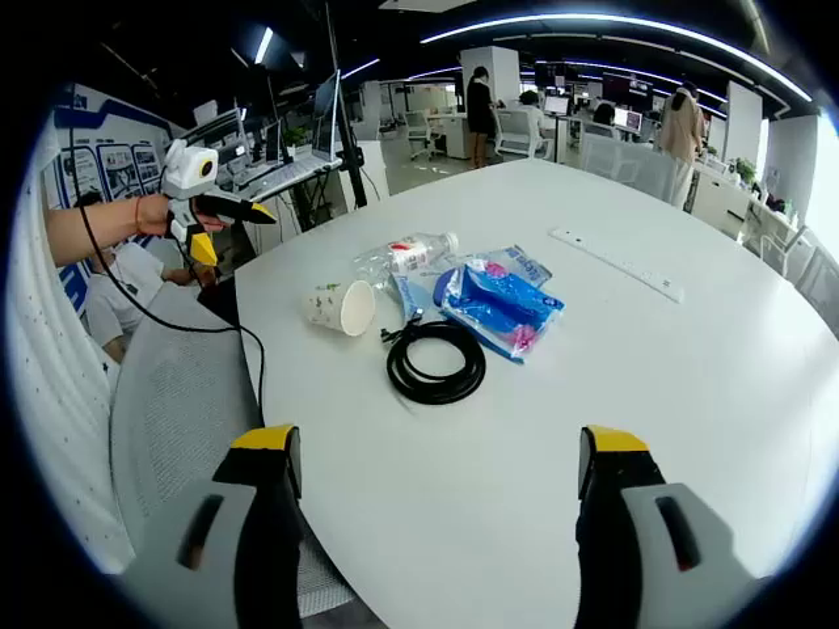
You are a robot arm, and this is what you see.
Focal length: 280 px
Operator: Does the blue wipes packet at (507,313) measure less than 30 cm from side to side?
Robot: yes
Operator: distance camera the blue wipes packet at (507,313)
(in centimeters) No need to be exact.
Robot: ~32 cm
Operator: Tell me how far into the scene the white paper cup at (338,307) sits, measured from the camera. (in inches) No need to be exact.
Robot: ~12 in
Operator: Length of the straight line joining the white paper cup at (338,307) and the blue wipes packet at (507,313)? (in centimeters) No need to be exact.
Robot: ~20 cm
